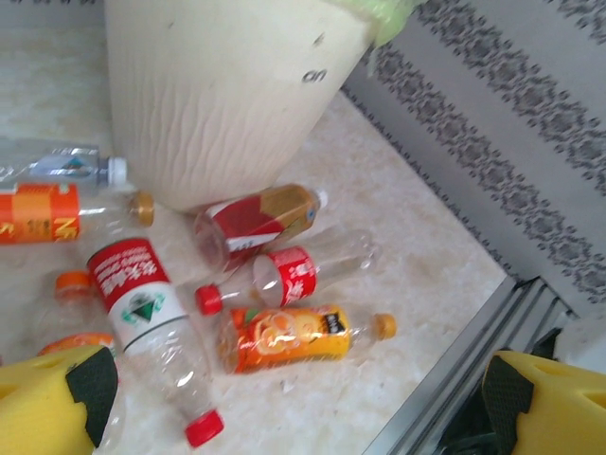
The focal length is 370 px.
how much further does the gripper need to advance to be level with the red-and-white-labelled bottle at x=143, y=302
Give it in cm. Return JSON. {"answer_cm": 19.2}
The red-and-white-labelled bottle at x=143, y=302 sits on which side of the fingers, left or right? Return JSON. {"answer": "left"}
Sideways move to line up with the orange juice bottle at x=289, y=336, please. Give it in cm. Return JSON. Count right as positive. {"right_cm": -1.0}
